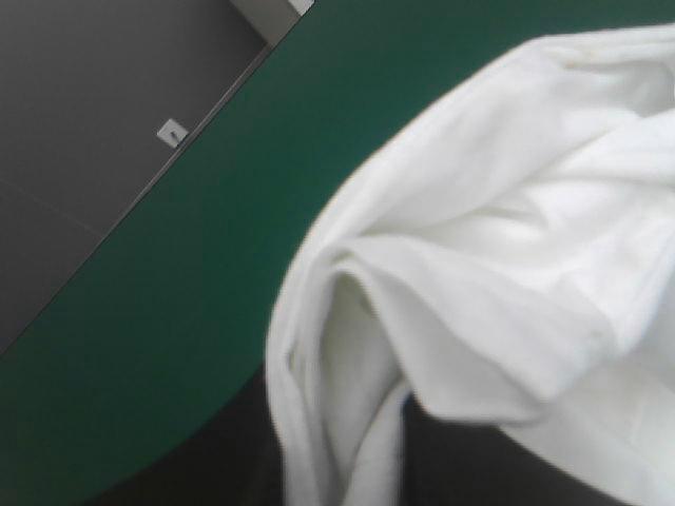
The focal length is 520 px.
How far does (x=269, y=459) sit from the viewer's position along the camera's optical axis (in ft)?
0.232

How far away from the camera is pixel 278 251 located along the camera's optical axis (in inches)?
13.76

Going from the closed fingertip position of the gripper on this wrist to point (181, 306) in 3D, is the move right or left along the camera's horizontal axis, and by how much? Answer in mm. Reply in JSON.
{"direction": "left", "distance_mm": 112}

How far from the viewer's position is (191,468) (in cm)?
6.7

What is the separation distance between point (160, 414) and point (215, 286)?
0.089 m

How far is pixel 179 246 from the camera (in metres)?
0.417

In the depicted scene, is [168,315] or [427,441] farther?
[168,315]

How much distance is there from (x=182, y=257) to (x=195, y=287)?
3.9 cm

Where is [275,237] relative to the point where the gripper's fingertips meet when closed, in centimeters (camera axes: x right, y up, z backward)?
(-4.3, 2.6, -23.6)

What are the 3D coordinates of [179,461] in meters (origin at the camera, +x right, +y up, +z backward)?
(-0.021, -0.031, -0.070)

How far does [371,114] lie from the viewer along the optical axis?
0.374 m

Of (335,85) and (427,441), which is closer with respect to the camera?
(427,441)

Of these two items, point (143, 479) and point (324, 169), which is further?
point (324, 169)

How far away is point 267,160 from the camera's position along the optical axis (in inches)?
16.31

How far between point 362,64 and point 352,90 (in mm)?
27

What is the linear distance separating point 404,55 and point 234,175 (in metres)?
0.164

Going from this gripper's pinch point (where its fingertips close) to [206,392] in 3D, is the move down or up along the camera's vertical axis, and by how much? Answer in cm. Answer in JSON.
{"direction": "down", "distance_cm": 6.8}

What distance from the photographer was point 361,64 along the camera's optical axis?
41.4 centimetres

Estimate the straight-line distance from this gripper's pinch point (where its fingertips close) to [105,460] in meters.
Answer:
0.282

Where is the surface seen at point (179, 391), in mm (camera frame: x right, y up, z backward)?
(-99, -103, -331)

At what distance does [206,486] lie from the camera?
0.063m

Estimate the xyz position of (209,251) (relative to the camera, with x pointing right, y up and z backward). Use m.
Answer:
(-0.096, -0.017, -0.392)

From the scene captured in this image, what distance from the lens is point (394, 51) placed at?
39.9cm
